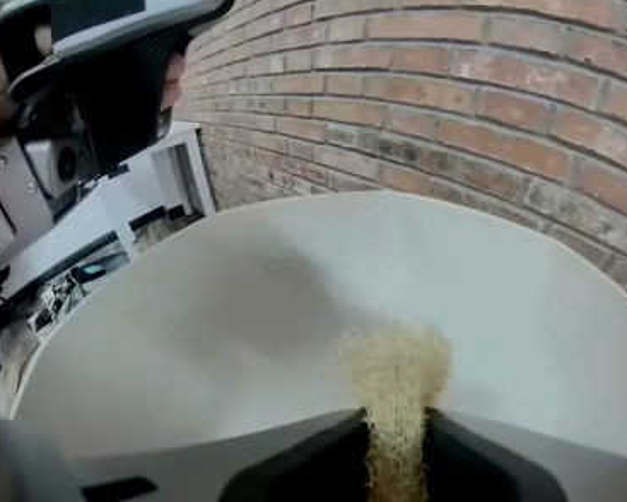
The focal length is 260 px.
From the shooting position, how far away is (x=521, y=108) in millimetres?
282

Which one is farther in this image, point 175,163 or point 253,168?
point 175,163

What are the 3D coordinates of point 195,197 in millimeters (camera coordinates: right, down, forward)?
(-901, -410, 2012)

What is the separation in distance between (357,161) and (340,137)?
76 millimetres

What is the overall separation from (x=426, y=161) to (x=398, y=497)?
0.511 m

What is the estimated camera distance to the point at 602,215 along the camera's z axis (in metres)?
0.227

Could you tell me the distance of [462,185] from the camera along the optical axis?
416 millimetres

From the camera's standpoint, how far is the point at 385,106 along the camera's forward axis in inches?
19.06

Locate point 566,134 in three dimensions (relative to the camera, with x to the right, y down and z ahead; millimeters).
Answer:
(340, -187, 240)

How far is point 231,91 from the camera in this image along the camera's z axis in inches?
38.05

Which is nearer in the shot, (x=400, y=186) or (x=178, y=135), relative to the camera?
(x=400, y=186)

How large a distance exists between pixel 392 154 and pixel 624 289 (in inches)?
20.30

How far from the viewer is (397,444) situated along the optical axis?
73mm

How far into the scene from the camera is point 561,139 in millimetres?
249

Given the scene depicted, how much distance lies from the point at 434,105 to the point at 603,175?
304mm

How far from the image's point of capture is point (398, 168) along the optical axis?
519 millimetres

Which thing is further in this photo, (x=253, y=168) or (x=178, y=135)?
(x=178, y=135)

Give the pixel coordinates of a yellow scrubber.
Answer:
(393, 361)
